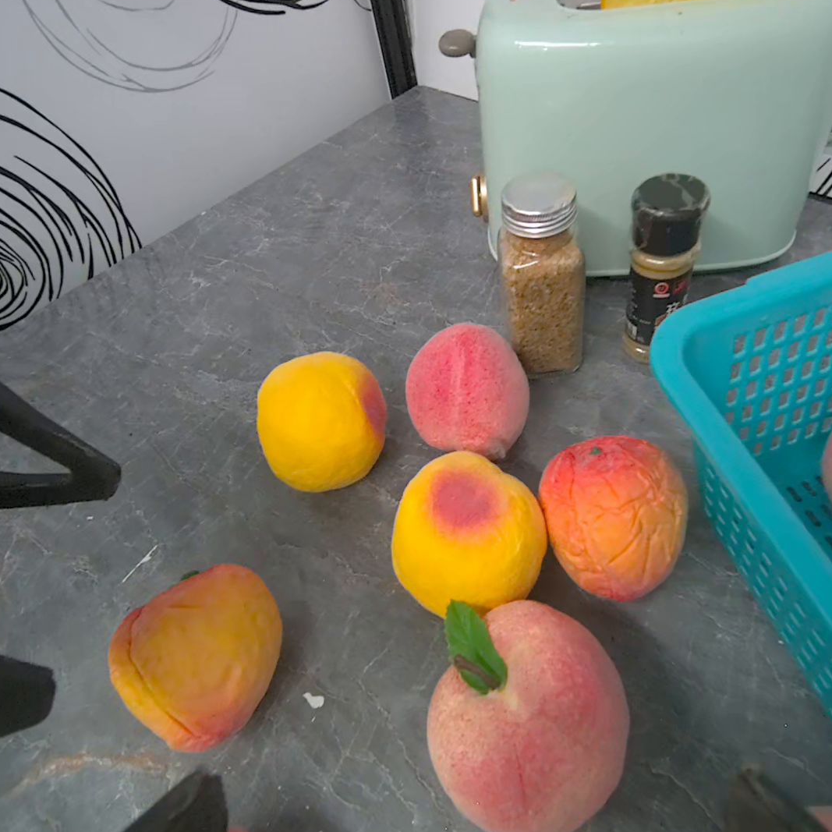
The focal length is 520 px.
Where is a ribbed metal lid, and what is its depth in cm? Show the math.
Location: (540, 211)
Opposite edges: (501, 205), (575, 205)
Size in pixels = 575 - 501 = 74 px
Real size ~ 4.0 cm
Distance = focal length * real size / size in pixels = 520 * 4.0 / 74 = 28.1 cm
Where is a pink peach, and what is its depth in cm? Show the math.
Location: (468, 380)
Opposite edges: (407, 377), (529, 400)
Size in pixels = sqrt((529 - 407)**2 + (400 - 377)**2) = 124 px
Real size ~ 7.0 cm
Distance = focal length * real size / size in pixels = 520 * 7.0 / 124 = 29.4 cm
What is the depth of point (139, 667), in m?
0.221
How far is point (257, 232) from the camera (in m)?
0.528
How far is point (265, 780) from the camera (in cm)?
24.5
